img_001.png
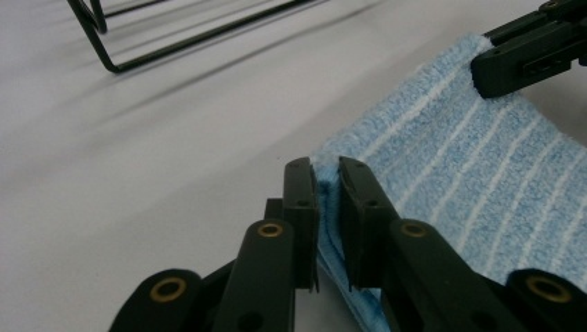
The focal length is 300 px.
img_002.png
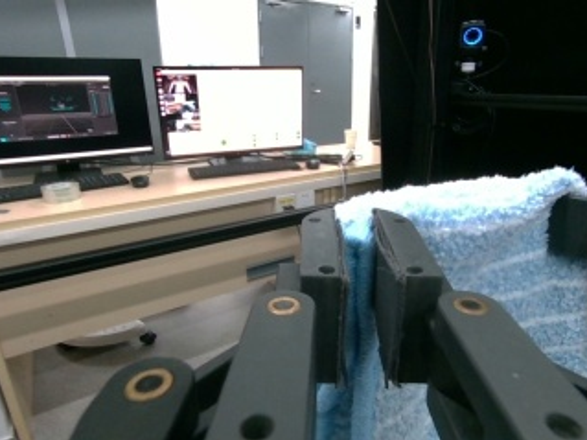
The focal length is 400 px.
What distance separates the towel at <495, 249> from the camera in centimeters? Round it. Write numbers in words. Fourteen centimetres.
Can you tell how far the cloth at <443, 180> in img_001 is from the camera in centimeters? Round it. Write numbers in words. Fourteen centimetres.
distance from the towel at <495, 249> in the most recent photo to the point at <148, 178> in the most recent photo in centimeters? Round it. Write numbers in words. One hundred forty-four centimetres.
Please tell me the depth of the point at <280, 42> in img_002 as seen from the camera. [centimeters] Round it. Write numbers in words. Four hundred ten centimetres.
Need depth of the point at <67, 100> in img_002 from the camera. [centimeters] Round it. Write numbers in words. One hundred forty-three centimetres.
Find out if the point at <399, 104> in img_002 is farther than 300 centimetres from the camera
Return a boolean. False
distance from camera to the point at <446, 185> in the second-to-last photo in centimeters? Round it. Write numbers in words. Fourteen centimetres.
